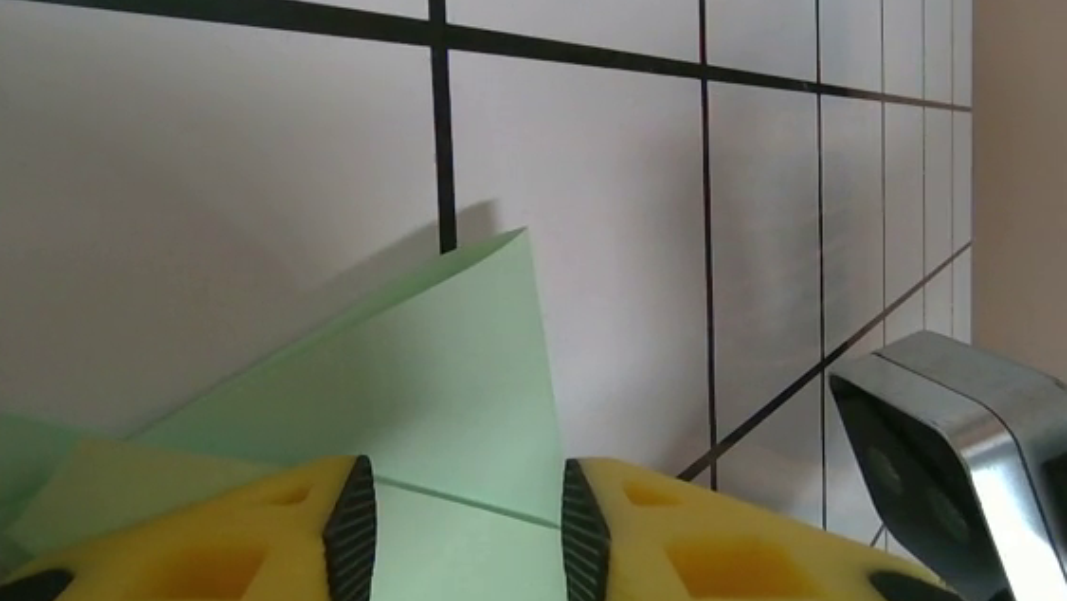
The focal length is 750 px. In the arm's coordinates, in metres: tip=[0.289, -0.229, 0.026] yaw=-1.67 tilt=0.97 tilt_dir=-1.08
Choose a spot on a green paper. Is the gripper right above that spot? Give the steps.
Green paper: at (425, 382)
Spot straight below the gripper: (368, 461)
Gap right in the picture: about 0.011 m
Gap up in the picture: about 0.010 m
Picture right, in the arm's axes = (cos(yaw), sin(yaw)) = (cos(-1.67), sin(-1.67)) = (-0.099, -0.995)
Picture up, in the arm's axes = (-sin(yaw), cos(yaw)) = (0.995, -0.099)
Move = gap right * picture right + gap up * picture up = 0.011 * (-0.099, -0.995) + 0.010 * (0.995, -0.099) = (0.009, -0.012) m
New position = tip + move = (0.289, -0.229) + (0.009, -0.012) = (0.298, -0.241) m
Length of the move = sqrt(0.009^2 + (-0.012)^2) = 0.015 m
Lined up (within 0.02 m)? 0.015 < 0.02, so yes
